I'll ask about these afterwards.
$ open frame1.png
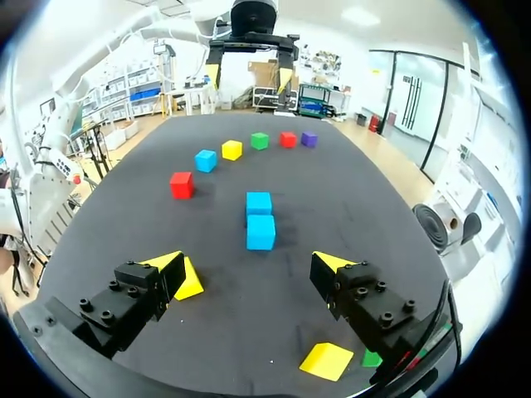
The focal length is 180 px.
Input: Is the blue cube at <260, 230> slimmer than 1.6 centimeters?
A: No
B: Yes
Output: A
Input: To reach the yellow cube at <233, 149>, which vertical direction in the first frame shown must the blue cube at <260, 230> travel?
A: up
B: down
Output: A
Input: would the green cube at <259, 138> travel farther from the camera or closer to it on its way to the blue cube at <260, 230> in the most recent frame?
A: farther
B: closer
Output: B
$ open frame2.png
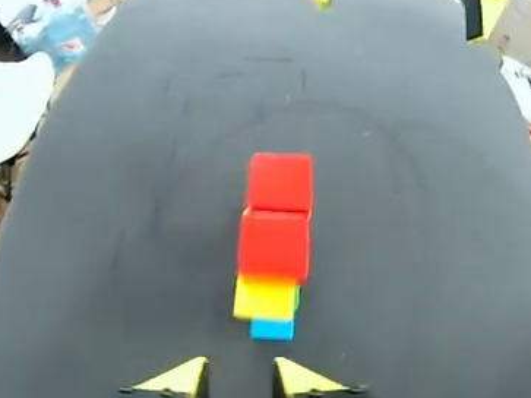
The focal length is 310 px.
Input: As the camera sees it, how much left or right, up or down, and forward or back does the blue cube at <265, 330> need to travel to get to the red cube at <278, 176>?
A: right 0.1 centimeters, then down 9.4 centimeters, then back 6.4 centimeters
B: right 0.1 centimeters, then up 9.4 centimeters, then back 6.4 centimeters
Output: B
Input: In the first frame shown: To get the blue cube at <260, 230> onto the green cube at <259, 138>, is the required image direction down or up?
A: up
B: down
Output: A
